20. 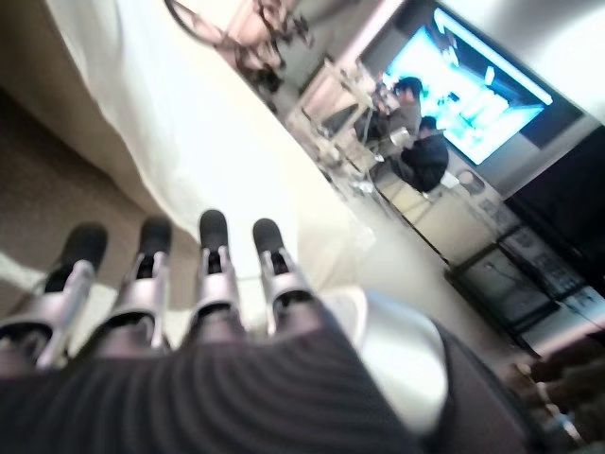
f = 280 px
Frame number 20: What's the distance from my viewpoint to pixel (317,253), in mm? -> 546
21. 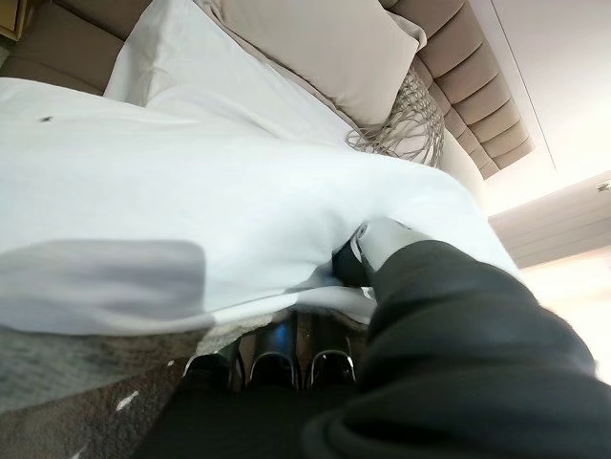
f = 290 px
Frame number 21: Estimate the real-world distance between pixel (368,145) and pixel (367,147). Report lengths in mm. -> 8
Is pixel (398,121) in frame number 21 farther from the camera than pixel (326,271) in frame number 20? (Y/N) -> Y.
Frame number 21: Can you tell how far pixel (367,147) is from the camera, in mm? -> 926
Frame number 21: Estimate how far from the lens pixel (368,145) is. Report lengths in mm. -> 930
